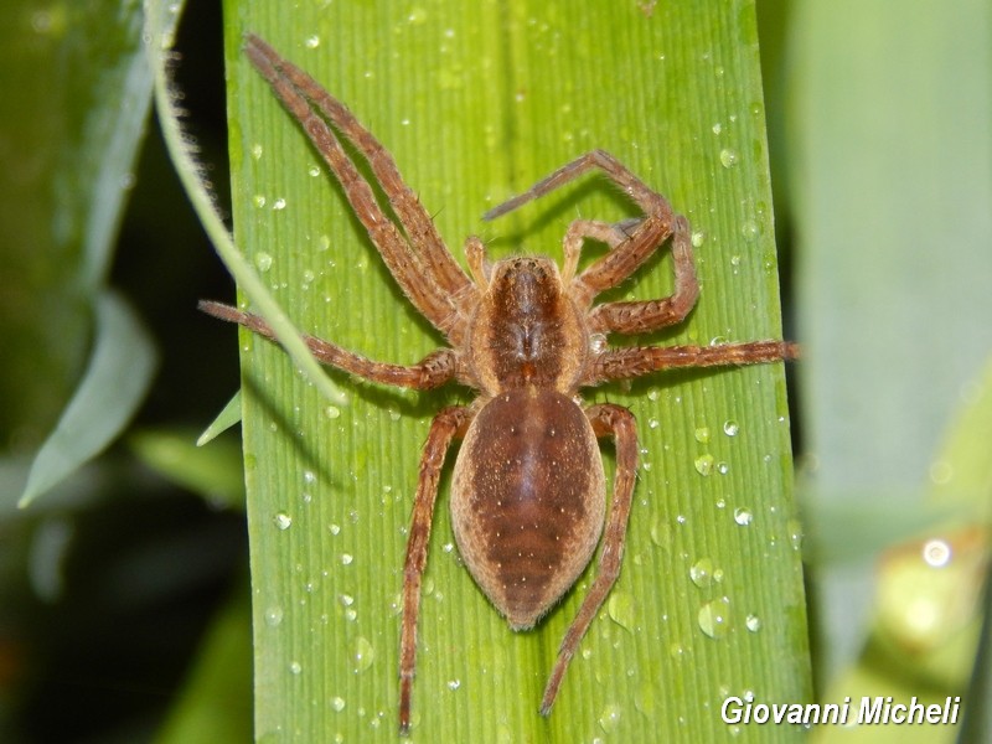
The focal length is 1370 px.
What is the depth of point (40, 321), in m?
0.063
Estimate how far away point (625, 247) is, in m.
0.059
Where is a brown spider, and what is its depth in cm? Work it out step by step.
Position in the image: (513, 377)
Edges: (261, 40), (548, 709)
Span in pixels = sqrt((548 - 261)**2 + (709 - 40)**2) = 728 px
Actual span ~ 3.0 cm
Distance from the camera = focal length * actual span / span in pixels = 1370 * 3.0 / 728 = 5.6 cm
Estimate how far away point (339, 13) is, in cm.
5.6
